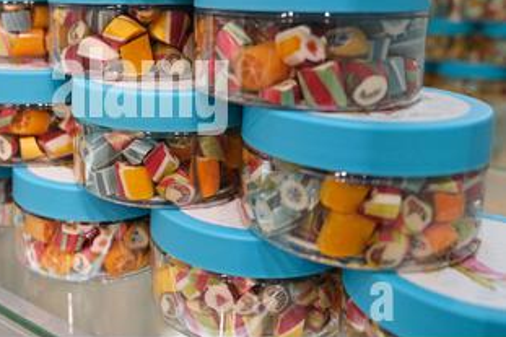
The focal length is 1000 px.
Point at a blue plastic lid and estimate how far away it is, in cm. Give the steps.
Pixel: (379, 139)
Opposite edges: (243, 135), (490, 135)
Size in pixels = 490 − 243 = 247 px
Real size ≈ 8.3 cm
Distance = focal length × real size / size in pixels = 1000 × 8.3 / 247 = 33.6 cm
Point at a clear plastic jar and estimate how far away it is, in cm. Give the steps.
Pixel: (370, 188)
Opposite edges: (246, 184), (484, 178)
Size in pixels = √((484 − 246)² + (184 − 178)²) = 238 px
Real size ≈ 8.1 cm
Distance = focal length × real size / size in pixels = 1000 × 8.1 / 238 = 34.0 cm
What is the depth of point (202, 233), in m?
0.377
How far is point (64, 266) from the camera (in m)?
0.433
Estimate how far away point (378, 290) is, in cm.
34.0
